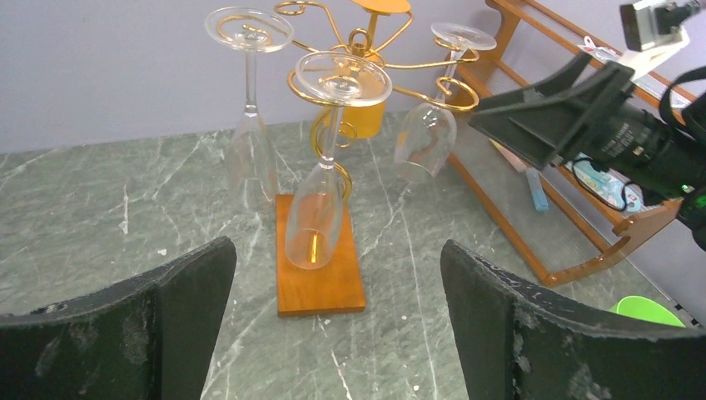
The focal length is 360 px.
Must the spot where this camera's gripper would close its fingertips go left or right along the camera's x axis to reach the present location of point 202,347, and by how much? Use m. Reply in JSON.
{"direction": "left", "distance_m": 0.043}

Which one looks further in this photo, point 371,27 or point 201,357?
point 371,27

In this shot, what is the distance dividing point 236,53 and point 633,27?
0.57 m

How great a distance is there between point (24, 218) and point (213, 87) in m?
0.35

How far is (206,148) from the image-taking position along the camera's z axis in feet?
2.24

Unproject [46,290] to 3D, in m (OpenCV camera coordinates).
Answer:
(-0.390, 0.112, 0.453)

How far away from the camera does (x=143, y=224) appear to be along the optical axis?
544 millimetres

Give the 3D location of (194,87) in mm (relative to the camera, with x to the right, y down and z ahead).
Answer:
(-285, -208, 646)

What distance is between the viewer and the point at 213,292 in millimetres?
125

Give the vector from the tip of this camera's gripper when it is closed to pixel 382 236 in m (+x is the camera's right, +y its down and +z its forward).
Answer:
(0.058, 0.040, 0.463)

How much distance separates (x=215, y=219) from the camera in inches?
22.59

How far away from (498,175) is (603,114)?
484 mm

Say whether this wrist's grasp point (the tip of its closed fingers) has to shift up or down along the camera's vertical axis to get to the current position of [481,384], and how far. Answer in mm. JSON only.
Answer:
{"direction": "down", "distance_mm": 35}

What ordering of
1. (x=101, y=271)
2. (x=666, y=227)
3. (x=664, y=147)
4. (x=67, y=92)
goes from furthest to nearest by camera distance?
(x=666, y=227) → (x=67, y=92) → (x=101, y=271) → (x=664, y=147)

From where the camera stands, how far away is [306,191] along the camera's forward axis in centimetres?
33.2

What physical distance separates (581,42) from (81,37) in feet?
2.56

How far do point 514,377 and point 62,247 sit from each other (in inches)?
23.77

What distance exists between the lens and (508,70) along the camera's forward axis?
0.80m

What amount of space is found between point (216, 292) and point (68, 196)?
58.0 cm

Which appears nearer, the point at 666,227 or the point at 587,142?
the point at 587,142

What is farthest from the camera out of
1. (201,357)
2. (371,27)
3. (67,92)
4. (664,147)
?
(67,92)

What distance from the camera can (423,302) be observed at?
539 millimetres

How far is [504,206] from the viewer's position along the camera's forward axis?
2.328ft

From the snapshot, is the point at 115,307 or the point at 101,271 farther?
the point at 101,271

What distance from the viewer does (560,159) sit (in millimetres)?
337

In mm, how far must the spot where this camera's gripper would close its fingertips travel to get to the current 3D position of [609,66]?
279

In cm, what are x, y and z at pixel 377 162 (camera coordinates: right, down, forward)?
(5.3, -8.3, 74.3)
